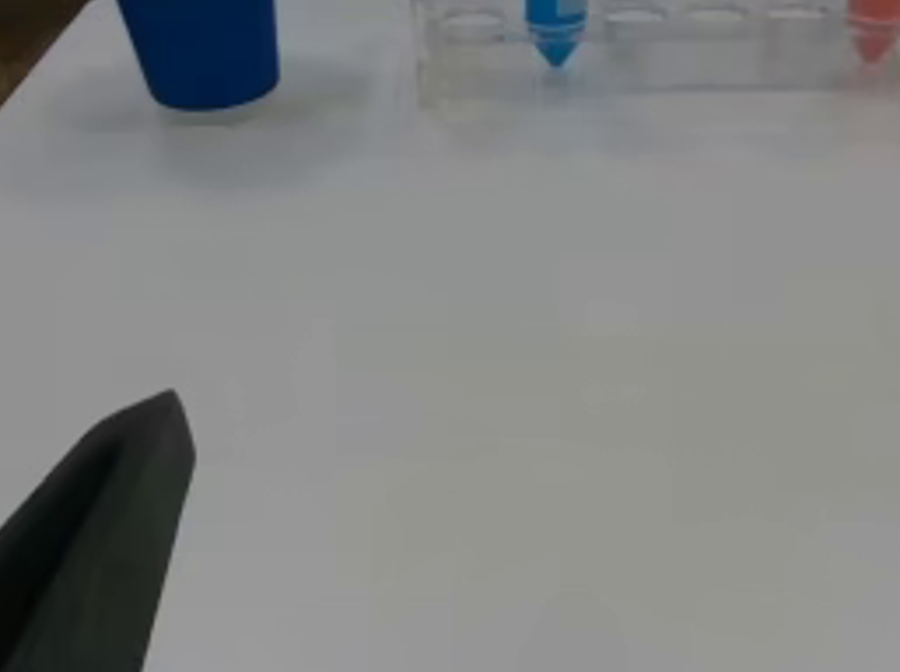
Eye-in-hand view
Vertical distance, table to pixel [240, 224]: 0.0 cm
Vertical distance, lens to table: 22.2 cm
